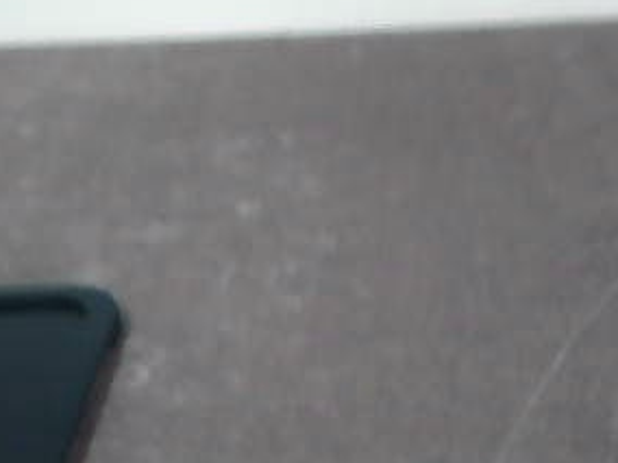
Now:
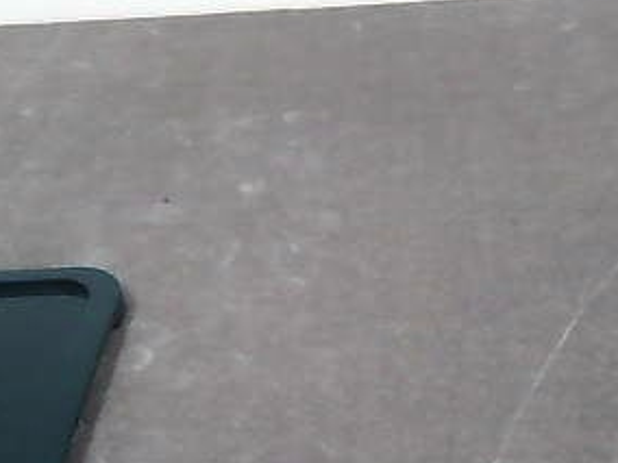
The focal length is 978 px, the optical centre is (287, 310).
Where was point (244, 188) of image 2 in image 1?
[242, 208]
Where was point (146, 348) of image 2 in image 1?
[142, 367]
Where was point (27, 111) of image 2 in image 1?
[26, 130]
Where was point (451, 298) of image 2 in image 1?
[446, 321]
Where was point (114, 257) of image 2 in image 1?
[111, 276]
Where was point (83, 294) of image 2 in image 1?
[79, 312]
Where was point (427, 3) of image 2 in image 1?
[425, 29]
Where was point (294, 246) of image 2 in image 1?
[291, 267]
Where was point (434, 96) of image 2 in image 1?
[430, 121]
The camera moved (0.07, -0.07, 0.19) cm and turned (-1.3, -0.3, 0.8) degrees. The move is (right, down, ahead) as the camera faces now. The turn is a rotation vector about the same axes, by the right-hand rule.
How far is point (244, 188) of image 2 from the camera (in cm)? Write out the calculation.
Same point in image 1: (242, 208)
Lens distortion: small
Corrected for the turn = (242, 208) rotated by (1.3, 0.3, -0.8) degrees = (245, 186)
Disparity in y = 186 − 188 = -2 px, too small to triangulate
Depth ≈ 46.3 cm
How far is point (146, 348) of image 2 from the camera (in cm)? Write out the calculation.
Same point in image 1: (142, 367)
Lens distortion: small
Corrected for the turn = (142, 367) rotated by (1.3, 0.3, -0.8) degrees = (148, 347)
Disparity in x = 148 − 146 = 2 px, too small to triangulate
Depth ≈ 35.9 cm
